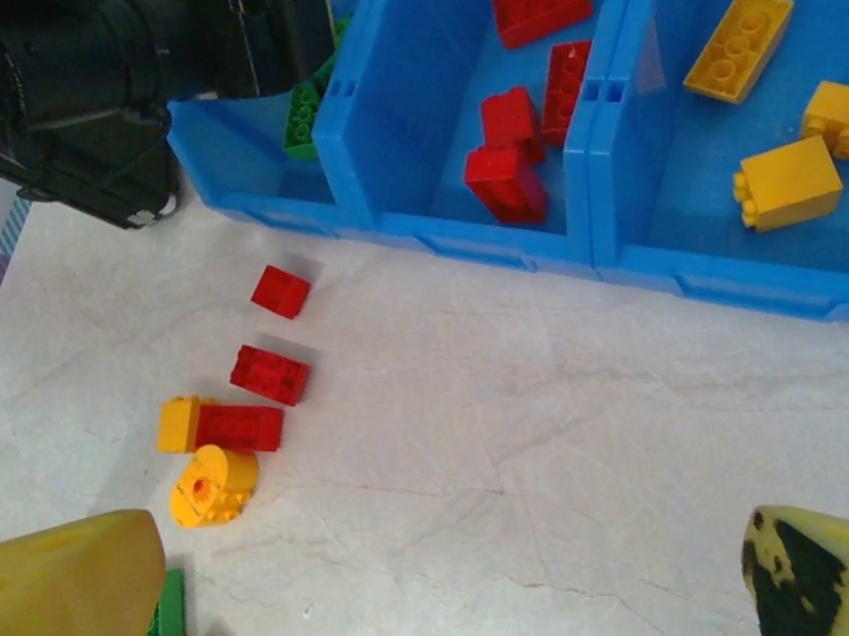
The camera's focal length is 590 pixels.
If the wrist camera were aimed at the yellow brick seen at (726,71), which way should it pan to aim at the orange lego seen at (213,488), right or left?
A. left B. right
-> A
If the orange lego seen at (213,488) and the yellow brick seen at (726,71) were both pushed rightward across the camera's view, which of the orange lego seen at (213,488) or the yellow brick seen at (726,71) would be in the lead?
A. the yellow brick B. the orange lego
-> A
